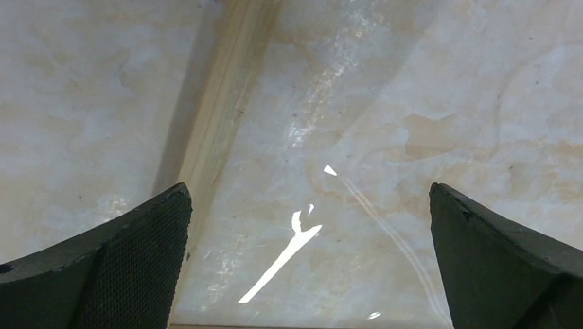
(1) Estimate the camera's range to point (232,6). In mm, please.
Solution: It's 158 mm away.
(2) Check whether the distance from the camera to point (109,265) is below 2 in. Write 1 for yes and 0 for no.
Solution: 0
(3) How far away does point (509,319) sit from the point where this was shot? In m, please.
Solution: The depth is 0.089 m.
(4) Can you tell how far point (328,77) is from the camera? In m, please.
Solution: Close to 0.185 m.
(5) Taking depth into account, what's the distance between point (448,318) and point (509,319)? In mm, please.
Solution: About 267 mm, straight-line.
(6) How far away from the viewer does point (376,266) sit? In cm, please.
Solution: 27.0 cm or so.
